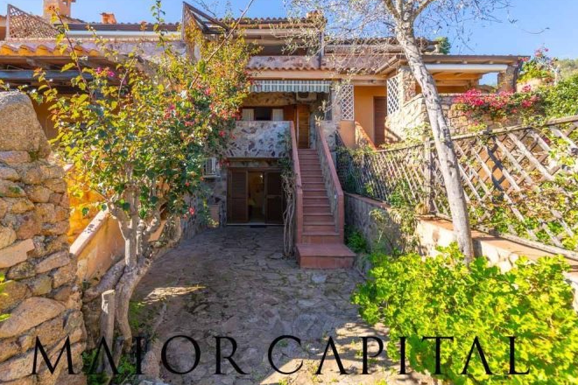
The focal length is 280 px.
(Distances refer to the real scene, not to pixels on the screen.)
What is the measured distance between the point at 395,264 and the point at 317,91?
996cm

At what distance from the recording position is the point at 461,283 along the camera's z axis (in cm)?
330

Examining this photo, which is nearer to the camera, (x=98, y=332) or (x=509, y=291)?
(x=509, y=291)

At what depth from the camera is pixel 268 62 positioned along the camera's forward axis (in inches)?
522

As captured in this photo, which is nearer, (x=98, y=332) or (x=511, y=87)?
(x=98, y=332)

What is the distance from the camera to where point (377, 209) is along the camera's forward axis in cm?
695

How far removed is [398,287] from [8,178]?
452 centimetres

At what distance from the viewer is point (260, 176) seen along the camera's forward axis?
13827 millimetres

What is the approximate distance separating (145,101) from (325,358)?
4478 mm

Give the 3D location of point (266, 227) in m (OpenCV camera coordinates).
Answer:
(-1.07, 1.59, 13.06)

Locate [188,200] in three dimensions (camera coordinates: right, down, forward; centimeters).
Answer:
(-360, 27, 993)

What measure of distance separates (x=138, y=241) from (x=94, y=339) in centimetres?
131

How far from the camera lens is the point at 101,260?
4587mm

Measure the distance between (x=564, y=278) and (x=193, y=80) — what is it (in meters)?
5.02

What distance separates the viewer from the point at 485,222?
177 inches

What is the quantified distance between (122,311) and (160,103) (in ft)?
9.60

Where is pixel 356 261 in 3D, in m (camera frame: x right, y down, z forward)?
(1.75, 1.77, 7.55)

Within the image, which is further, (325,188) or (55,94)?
(325,188)

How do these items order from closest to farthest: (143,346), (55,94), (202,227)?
(55,94), (143,346), (202,227)

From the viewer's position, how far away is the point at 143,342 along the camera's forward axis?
408 centimetres

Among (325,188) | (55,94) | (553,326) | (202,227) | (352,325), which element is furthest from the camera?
(202,227)

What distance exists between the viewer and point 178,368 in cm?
392

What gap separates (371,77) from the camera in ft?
42.2
